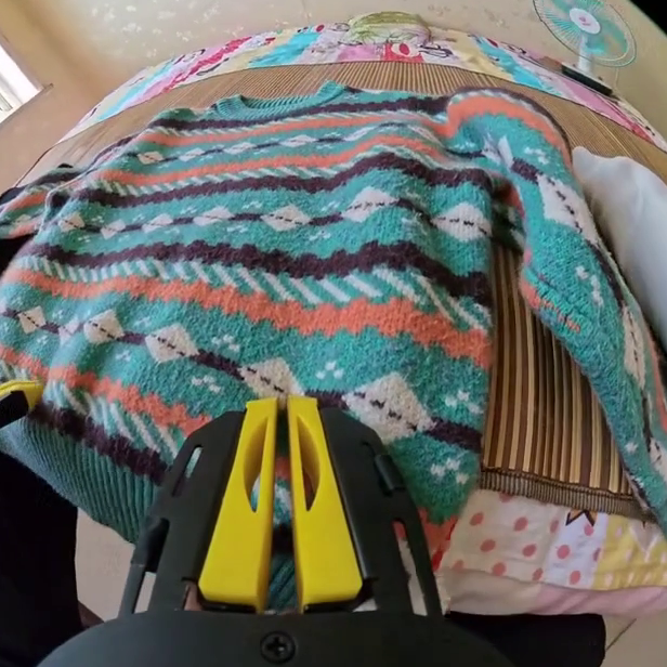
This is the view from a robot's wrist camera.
sensor-to-point (x=210, y=501) distance	6.6 cm
point (x=363, y=534) distance to camera	6.3 cm
estimated depth of point (x=159, y=523)	5.7 cm
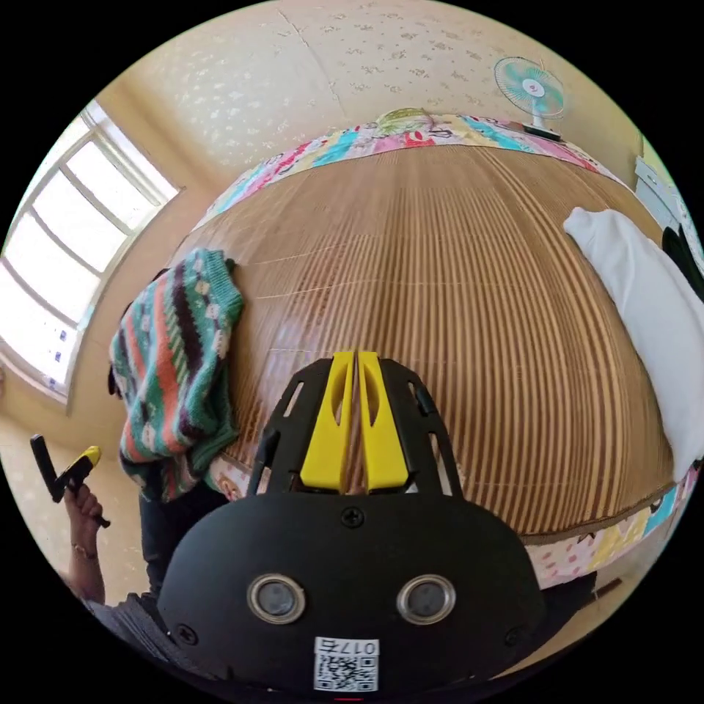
sensor-to-point (x=279, y=472) distance	6.0 cm
point (x=390, y=434) distance to camera	7.4 cm
estimated depth of point (x=285, y=358)	21.7 cm
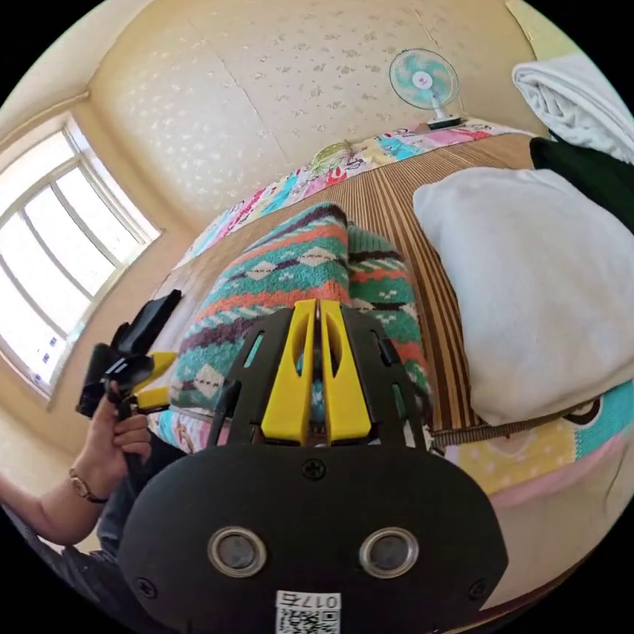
sensor-to-point (x=163, y=328) distance	68.2 cm
point (x=299, y=192) distance to camera	99.8 cm
estimated depth of point (x=172, y=307)	74.7 cm
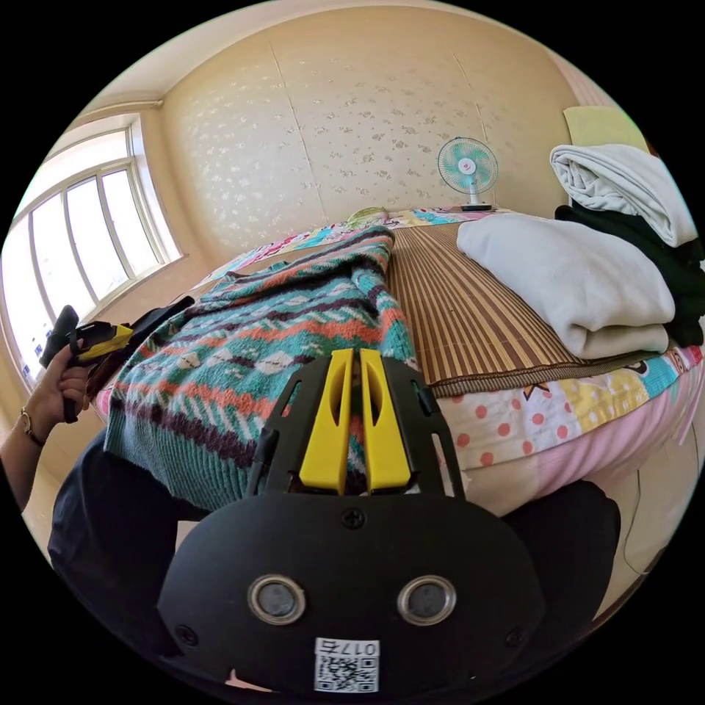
sensor-to-point (x=491, y=272) distance	27.3 cm
point (x=389, y=324) distance to camera	18.2 cm
estimated depth of point (x=284, y=355)	18.9 cm
